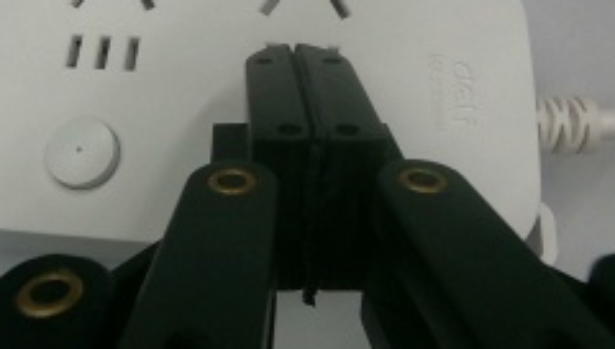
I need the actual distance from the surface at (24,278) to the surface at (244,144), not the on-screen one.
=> 1.6 inches.
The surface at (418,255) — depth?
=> 2.7 inches.
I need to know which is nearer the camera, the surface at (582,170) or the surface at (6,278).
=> The surface at (6,278).
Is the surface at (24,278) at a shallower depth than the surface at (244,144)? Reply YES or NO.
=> YES.
